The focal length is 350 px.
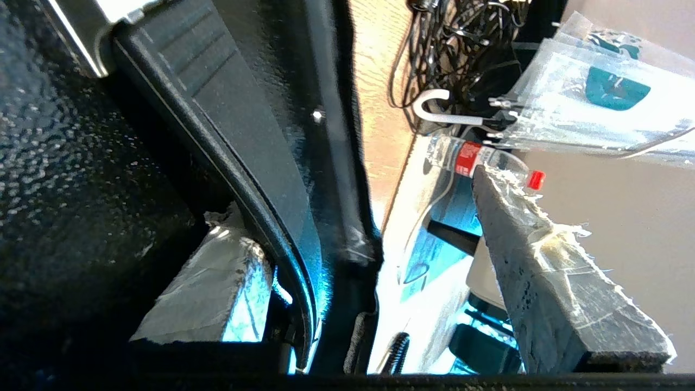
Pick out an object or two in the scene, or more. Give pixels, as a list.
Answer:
- glittery black case (54, 163)

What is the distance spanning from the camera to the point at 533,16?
551 millimetres
